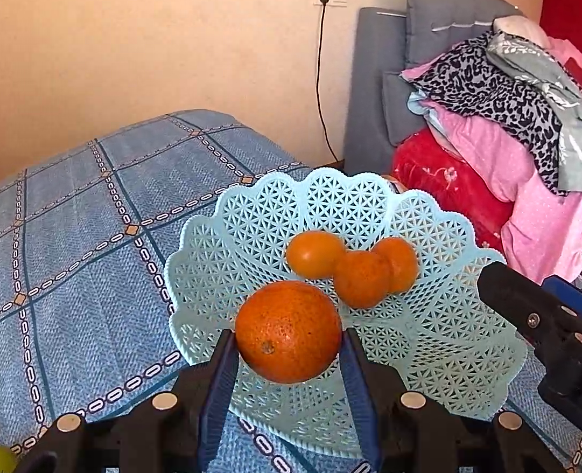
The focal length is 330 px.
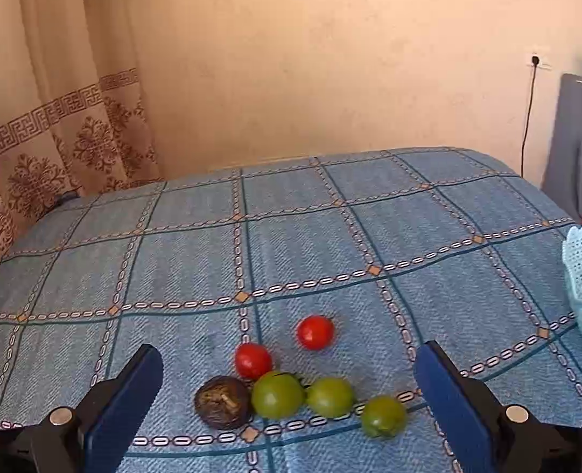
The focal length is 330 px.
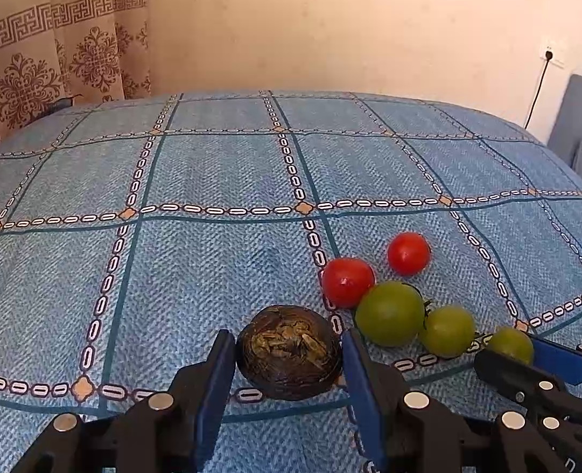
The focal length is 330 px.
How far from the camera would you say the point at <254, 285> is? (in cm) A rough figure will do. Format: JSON {"estimate_cm": 18}
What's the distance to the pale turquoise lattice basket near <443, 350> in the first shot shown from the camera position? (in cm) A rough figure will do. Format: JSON {"estimate_cm": 19}
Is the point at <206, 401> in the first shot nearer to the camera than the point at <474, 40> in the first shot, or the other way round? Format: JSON {"estimate": "point at <206, 401> in the first shot"}
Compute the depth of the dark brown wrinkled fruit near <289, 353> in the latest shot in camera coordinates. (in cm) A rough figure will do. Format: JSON {"estimate_cm": 11}
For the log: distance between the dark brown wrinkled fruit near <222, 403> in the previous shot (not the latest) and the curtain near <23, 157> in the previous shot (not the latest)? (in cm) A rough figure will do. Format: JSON {"estimate_cm": 58}
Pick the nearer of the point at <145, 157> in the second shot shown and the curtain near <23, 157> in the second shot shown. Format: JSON {"estimate": "curtain near <23, 157> in the second shot shown"}
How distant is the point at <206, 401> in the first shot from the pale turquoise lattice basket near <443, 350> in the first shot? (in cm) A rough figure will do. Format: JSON {"estimate_cm": 17}
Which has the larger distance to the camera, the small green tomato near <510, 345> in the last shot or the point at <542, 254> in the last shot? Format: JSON {"estimate": "point at <542, 254> in the last shot"}
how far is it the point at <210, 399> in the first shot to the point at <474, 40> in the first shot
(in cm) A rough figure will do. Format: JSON {"estimate_cm": 165}
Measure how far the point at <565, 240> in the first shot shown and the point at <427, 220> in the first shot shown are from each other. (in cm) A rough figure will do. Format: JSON {"estimate_cm": 94}
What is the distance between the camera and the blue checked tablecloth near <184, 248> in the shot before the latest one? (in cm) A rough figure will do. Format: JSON {"estimate_cm": 35}
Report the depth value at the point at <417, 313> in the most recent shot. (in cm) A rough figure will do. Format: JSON {"estimate_cm": 15}
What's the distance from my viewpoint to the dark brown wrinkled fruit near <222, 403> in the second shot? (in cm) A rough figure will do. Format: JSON {"estimate_cm": 19}
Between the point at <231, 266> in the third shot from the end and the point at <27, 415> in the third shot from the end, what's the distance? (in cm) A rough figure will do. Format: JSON {"estimate_cm": 19}
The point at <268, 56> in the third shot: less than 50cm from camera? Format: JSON {"estimate": false}
